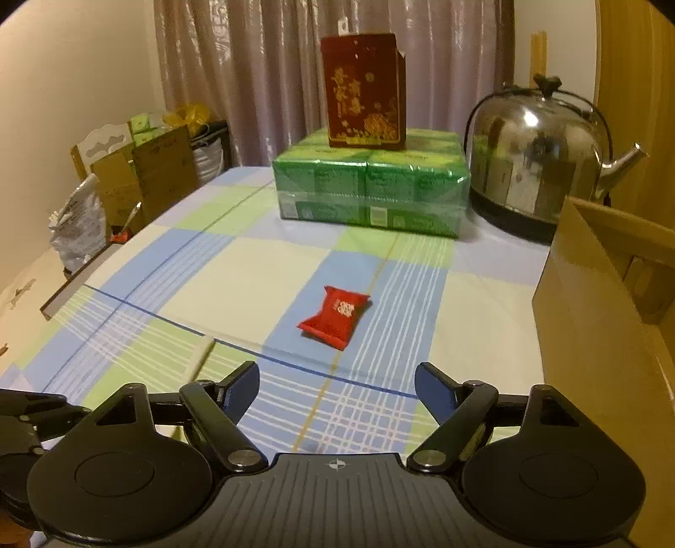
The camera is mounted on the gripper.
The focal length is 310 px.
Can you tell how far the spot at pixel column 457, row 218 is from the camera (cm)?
38.2
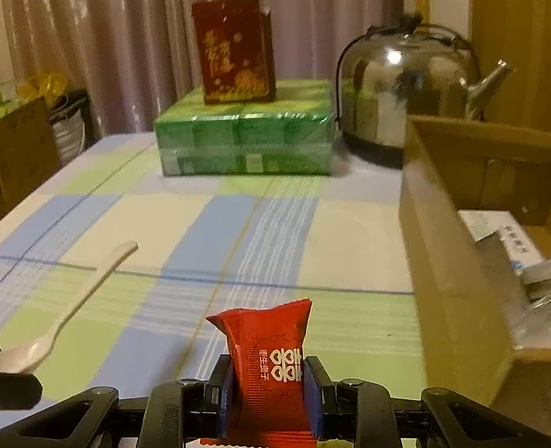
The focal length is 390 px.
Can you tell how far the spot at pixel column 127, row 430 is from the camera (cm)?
8.1
